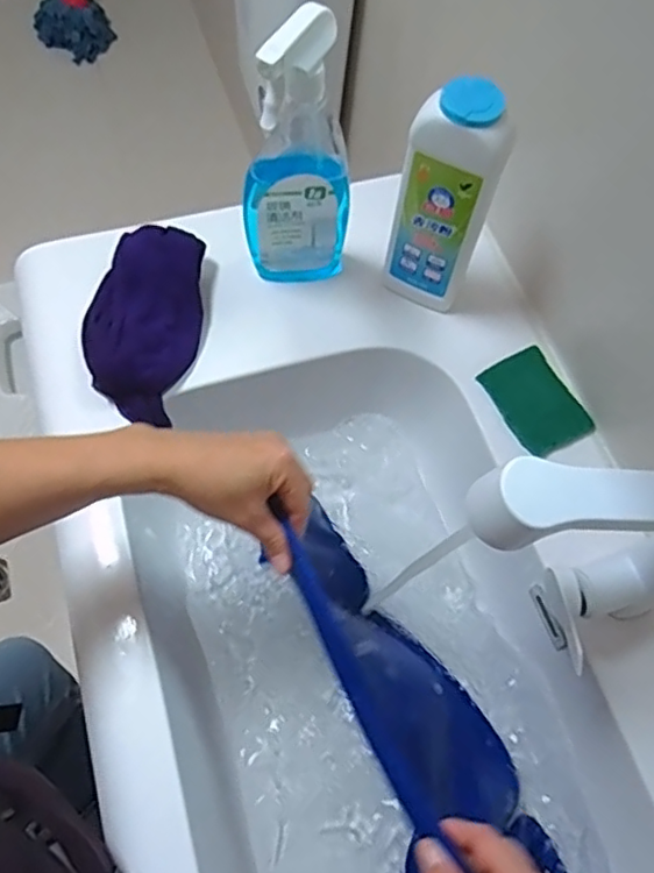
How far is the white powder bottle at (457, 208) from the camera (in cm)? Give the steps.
Edges: (484, 78), (404, 296)
Physical size ≈ 20.2 cm
Apparent size = √((484 - 404)² + (296 - 78)²) = 232 px
Focal length ≈ 690 px
Distance = focal length · physical size / apparent size = 690 · 20.2 / 232 = 60.1 cm
